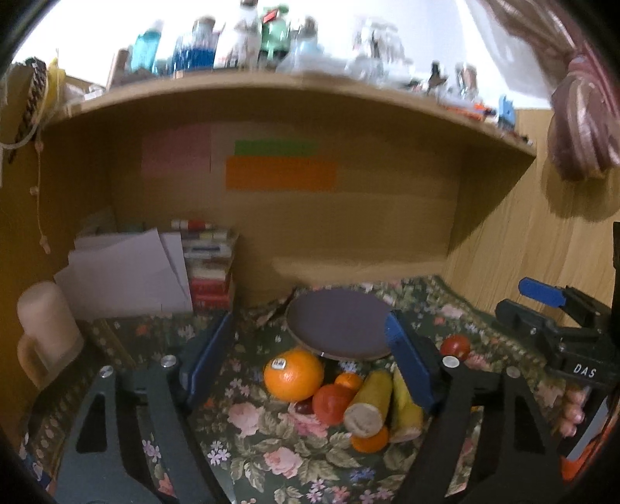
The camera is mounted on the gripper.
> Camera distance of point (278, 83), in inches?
6.9 inches
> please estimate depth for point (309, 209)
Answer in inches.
17.7 inches
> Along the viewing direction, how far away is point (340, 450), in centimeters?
17.2 centimeters
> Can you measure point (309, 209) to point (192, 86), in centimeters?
31.6 centimeters
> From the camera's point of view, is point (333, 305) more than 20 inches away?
nope
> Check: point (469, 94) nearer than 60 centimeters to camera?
yep
